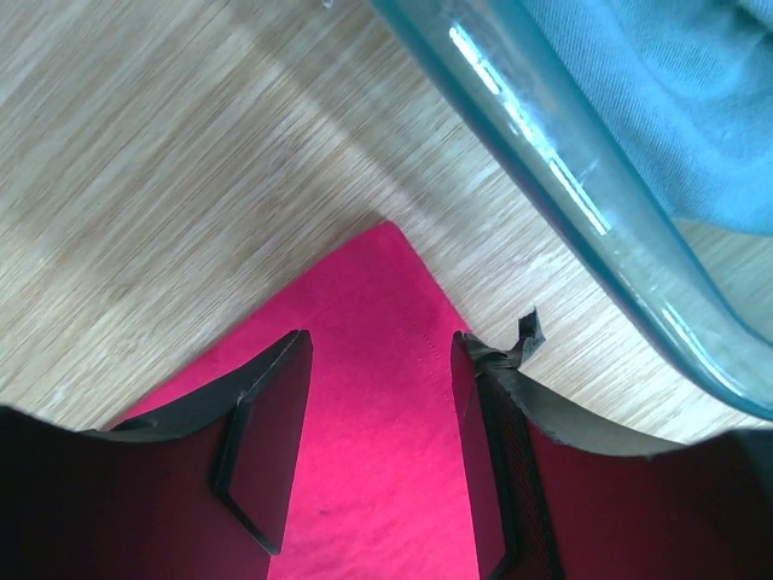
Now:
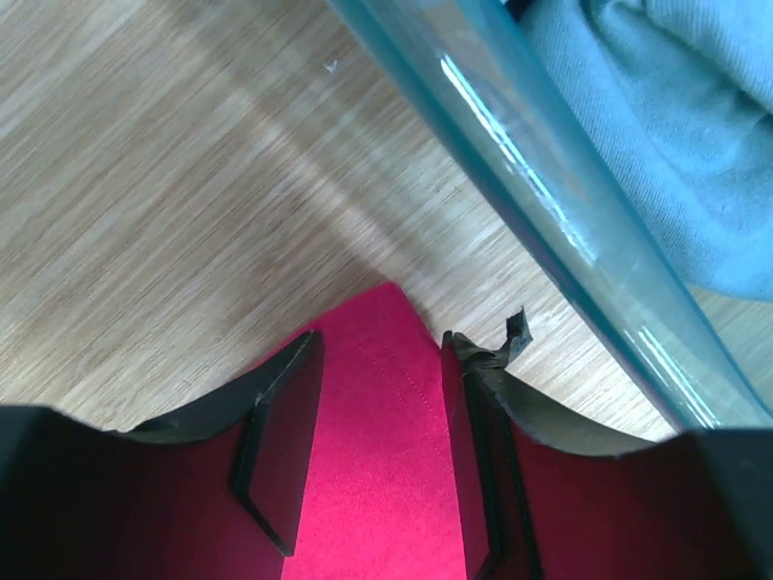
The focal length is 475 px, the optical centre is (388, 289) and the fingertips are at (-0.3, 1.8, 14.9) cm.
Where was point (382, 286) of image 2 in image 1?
[384, 226]
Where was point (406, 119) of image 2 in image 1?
[403, 56]
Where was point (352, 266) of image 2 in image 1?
[355, 204]
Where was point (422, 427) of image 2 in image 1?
[425, 366]
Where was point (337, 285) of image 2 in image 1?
[342, 222]
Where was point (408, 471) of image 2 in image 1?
[414, 410]
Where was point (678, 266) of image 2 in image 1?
[676, 200]
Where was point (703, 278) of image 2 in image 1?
[703, 211]
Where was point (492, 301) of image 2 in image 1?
[494, 241]
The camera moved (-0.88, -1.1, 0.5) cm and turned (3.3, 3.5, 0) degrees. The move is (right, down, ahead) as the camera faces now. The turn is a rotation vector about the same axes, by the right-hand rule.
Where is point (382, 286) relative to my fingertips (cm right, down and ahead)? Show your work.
In image 1: (384, 226)
Lens distortion: small
Corrected for the turn = (384, 226) rotated by (-3.3, -3.5, 0) degrees = (355, 254)
Disparity in y = 254 - 286 = -32 px
Pixels from centre = 254 - 289 = -35 px
Depth = (focal length * move down - pixels from centre * move ahead) / disparity = (475 * (-1.1) - (-35) * 0.5) / (-32) = (-522.5 - (-17.5)) / (-32) = -505 / (-32) = 15.8 cm
Right of the camera = (x - centre x) * depth / focal length = (382 - 388) * 15.8 / 475 = -0.2 cm
Down from the camera = (y - centre y) * depth / focal length = (286 - 289) * 15.8 / 475 = -0.1 cm
From the fingertips = (right, down, depth) - fingertips = (-0.2, -0.1, 15.8) - (-0.3, 1.8, 14.9) = (0.1, -1.9, 0.9) cm
Between the fingers? no
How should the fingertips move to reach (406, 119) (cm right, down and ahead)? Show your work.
In image 1: (403, 56)
Lens distortion: small
Corrected for the turn = (403, 56) rotated by (-3.3, -3.5, 0) degrees = (374, 89)
Disparity in x = 374 - 406 = -32 px
Pixels from centre = 374 - 388 = -14 px
Depth = (focal length * move right - pixels from centre * move ahead) / disparity = (475 * (-0.88) - (-14) * 0.5) / (-32) = (-418 - (-7)) / (-32) = -411 / (-32) = 12.8 cm
Right of the camera = (x - centre x) * depth / focal length = (406 - 388) * 12.8 / 475 = 0.5 cm
Down from the camera = (y - centre y) * depth / focal length = (119 - 289) * 12.8 / 475 = -4.6 cm
From the fingertips = (right, down, depth) - fingertips = (0.5, -4.6, 12.8) - (-0.3, 1.8, 14.9) = (0.8, -6.4, -2.1) cm
Between the fingers? no
